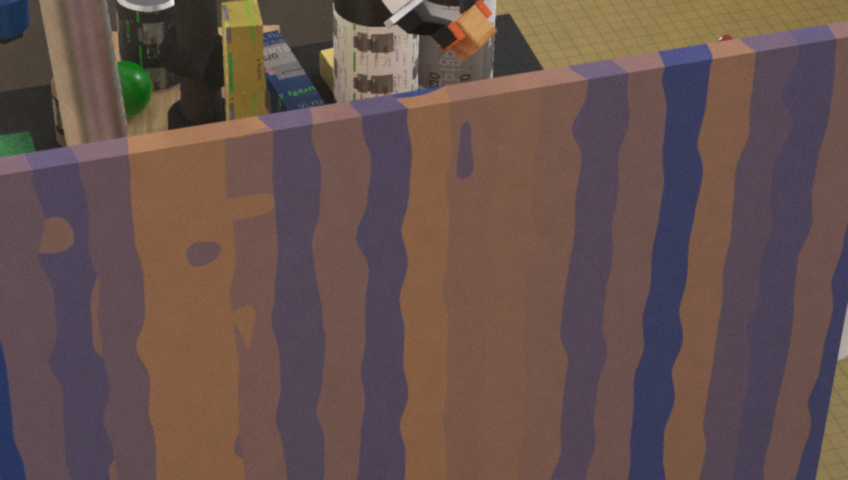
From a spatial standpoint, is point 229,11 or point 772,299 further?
point 229,11

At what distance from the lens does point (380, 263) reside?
164.3 centimetres

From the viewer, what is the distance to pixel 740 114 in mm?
1660

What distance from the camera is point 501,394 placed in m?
1.77

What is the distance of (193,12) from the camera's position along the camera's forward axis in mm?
2218

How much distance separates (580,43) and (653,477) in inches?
75.78

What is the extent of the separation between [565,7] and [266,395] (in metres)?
2.22

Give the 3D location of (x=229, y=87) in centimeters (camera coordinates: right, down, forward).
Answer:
(-19.1, -15.0, 218.2)

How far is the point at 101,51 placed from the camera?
176.4 cm

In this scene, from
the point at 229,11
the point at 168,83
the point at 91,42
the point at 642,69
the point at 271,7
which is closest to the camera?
the point at 642,69

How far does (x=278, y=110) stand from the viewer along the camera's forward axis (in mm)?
2343

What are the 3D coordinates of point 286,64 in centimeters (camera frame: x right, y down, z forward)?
(-14.7, -18.8, 237.4)

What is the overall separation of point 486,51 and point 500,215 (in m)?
0.70

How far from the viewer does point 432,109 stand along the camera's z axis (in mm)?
1570

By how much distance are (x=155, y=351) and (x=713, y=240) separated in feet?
1.45

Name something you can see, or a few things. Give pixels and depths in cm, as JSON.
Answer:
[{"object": "cube", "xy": [473, 32], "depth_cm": 186.8}]

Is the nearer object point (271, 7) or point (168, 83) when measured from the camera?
point (168, 83)

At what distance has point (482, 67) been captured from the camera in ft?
7.65
